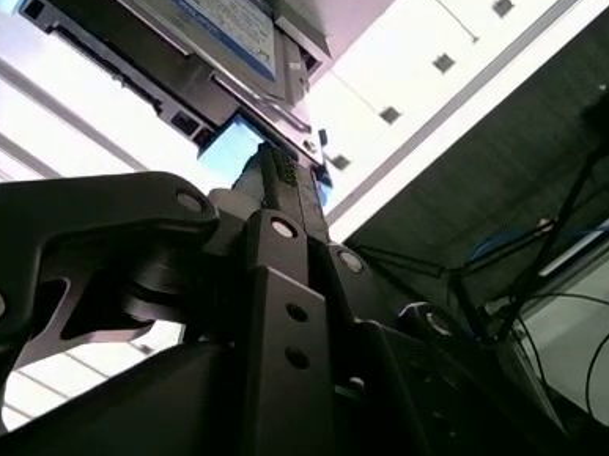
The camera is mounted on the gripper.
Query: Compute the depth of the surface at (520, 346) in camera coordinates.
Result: about 52.9in
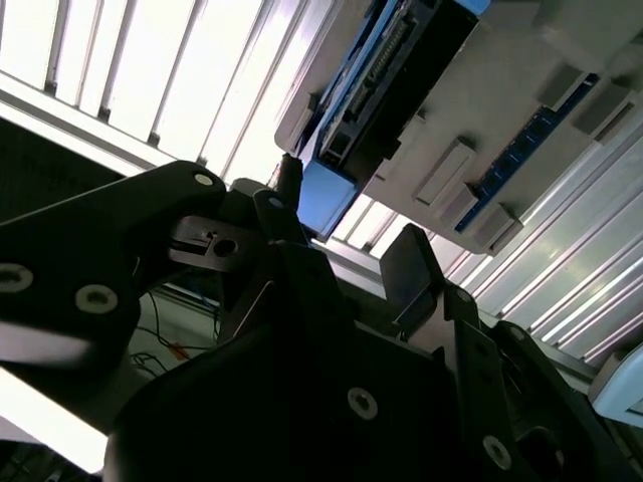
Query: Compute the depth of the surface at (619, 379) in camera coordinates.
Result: about 15.1in
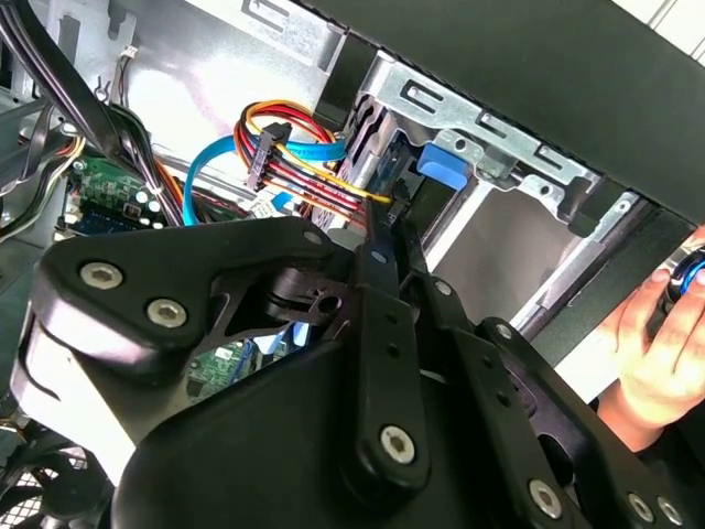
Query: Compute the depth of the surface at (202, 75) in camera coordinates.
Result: about 10.8in
